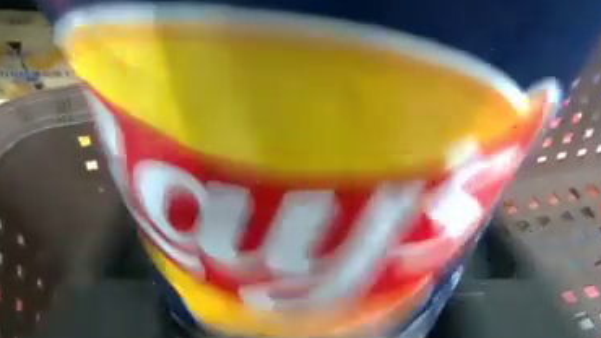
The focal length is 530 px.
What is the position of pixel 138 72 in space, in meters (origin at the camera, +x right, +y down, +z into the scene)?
(-0.013, -0.008, 0.041)

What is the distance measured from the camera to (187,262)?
6.0 cm

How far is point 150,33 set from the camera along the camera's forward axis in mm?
38

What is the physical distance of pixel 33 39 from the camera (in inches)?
18.30

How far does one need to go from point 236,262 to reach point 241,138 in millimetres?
19

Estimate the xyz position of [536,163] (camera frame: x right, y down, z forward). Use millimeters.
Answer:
(114, -3, 269)

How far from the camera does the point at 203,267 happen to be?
59mm

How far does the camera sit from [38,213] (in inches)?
7.16

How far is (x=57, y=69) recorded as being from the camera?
0.49 m

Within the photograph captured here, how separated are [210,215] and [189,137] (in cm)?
1.0

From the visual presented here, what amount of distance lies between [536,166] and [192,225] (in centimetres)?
25.0

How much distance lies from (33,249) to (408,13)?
17.7 cm

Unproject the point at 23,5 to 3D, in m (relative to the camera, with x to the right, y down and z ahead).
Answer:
(-0.281, -0.165, 0.501)

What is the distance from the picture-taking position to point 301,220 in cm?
5.1

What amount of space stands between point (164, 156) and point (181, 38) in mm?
14

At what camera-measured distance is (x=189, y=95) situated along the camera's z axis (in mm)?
41

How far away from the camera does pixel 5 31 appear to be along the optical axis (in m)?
0.46
